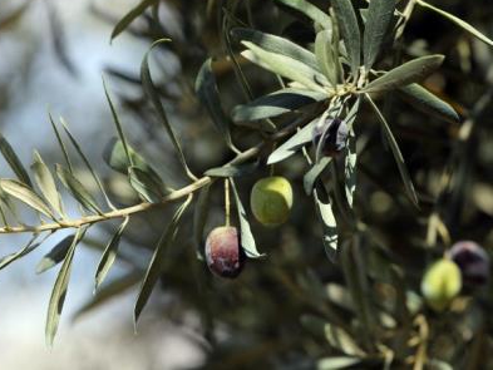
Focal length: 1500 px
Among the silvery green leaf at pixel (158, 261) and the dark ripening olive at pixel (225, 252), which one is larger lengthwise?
The silvery green leaf

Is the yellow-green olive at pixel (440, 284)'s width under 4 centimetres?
Yes

